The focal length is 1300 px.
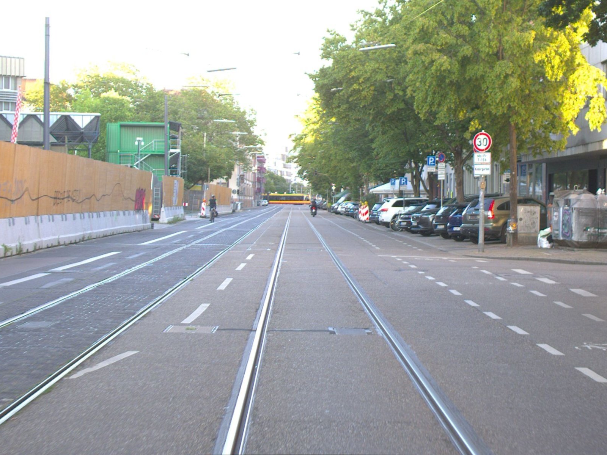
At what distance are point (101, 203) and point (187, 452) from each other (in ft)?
139

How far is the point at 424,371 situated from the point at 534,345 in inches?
103

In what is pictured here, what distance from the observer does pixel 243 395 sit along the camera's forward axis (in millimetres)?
9900

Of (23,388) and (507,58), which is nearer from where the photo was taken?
(23,388)

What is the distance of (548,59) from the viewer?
41.7 meters

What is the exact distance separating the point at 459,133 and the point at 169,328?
1634 inches

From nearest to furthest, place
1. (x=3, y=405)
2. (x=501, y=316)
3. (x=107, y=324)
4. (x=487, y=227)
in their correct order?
(x=3, y=405) → (x=107, y=324) → (x=501, y=316) → (x=487, y=227)

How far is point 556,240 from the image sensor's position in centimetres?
4040

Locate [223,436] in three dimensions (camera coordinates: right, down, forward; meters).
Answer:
(-0.50, 1.30, 8.13)

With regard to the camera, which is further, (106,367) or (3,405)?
(106,367)

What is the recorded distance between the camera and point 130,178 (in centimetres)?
5722

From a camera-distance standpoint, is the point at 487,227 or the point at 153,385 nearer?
the point at 153,385

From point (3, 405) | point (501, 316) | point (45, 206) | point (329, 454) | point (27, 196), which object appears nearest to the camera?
point (329, 454)

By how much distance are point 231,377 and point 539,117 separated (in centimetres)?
3111

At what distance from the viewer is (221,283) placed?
21.8 m

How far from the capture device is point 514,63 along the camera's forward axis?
125 ft

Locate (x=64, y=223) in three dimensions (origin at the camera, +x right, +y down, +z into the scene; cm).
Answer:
(-766, -14, 4152)

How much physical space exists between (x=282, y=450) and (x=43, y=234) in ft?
102

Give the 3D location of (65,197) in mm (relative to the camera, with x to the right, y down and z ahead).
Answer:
(-7670, -947, 41779)

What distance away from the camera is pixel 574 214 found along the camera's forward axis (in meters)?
38.6

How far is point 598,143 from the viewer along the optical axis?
146 feet

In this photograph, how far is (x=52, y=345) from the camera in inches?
493

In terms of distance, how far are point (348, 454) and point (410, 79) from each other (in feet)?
152
